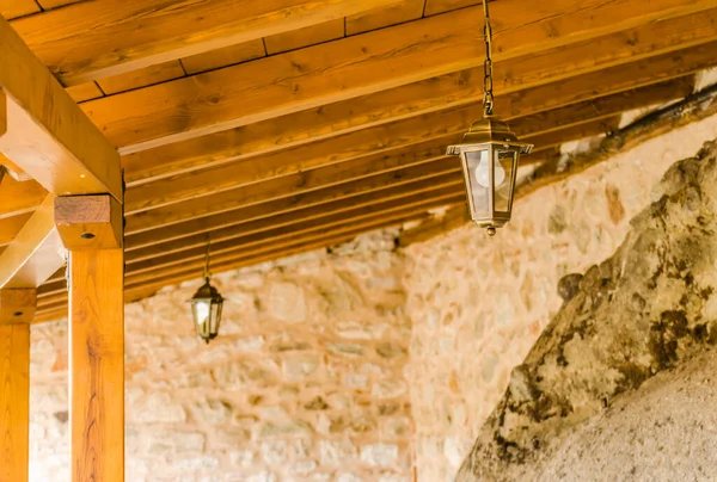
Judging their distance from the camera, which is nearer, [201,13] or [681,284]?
[201,13]

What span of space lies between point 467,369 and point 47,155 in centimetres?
351

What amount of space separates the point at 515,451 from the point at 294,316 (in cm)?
256

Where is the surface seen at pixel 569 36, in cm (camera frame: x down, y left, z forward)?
(-65, -66, 269)

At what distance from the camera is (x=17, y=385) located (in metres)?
4.27

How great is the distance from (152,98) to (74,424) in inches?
40.9

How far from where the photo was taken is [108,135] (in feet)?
8.78

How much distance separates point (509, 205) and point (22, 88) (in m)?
1.28

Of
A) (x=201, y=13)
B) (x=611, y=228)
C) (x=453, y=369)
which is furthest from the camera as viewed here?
(x=453, y=369)

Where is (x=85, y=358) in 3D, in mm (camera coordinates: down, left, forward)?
(368, 854, 2666)

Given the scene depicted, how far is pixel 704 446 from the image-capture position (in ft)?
9.18

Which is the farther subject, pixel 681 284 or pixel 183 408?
pixel 183 408

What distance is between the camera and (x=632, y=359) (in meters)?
3.49

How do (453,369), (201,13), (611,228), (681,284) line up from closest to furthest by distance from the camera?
(201,13)
(681,284)
(611,228)
(453,369)

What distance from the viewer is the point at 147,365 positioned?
604cm

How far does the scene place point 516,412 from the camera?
405 centimetres

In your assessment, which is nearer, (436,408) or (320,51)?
(320,51)

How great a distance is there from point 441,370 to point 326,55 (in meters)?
3.31

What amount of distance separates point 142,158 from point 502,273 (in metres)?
2.43

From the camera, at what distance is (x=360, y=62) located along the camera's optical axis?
272 centimetres

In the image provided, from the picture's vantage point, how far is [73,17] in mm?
2107

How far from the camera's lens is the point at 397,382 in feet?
20.2

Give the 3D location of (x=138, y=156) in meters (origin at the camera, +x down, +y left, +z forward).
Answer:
(-0.31, 0.81, 3.13)
